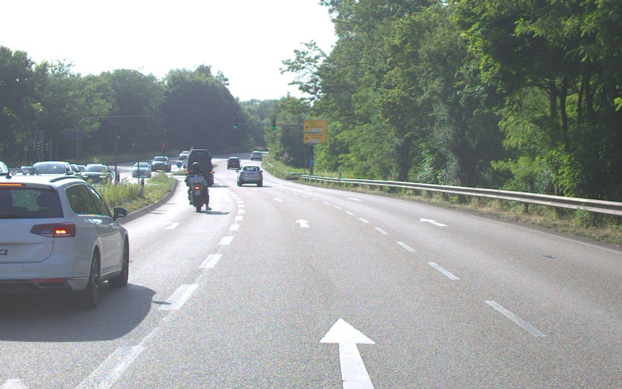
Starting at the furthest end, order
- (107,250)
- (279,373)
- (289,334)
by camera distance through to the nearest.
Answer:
(107,250) → (289,334) → (279,373)

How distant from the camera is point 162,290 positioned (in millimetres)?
16059

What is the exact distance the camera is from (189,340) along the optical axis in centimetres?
1138

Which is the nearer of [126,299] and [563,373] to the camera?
[563,373]

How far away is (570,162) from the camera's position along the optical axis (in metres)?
40.4

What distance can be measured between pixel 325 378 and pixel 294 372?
47 cm

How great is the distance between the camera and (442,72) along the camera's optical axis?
195 ft

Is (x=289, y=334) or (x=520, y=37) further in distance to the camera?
(x=520, y=37)

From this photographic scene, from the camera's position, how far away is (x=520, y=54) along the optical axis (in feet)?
121

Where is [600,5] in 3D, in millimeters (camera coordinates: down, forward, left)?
(-4775, 32061, -7364)

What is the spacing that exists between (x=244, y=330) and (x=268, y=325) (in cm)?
37

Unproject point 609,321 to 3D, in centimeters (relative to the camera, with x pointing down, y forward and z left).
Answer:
(127, 1274, -302)

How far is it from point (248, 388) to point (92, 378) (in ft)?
4.11

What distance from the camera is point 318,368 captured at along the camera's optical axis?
32.3 ft

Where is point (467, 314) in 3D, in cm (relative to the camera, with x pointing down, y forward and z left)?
(125, 1327, -165)

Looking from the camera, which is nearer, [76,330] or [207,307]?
[76,330]

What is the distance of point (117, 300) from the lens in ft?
48.8

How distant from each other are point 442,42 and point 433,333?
48732 millimetres

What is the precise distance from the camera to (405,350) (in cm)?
1071

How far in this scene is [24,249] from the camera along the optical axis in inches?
479

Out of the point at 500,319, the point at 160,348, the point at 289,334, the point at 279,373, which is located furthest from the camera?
the point at 500,319

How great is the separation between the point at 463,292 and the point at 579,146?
100 feet

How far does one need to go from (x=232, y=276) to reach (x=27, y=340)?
6.76m
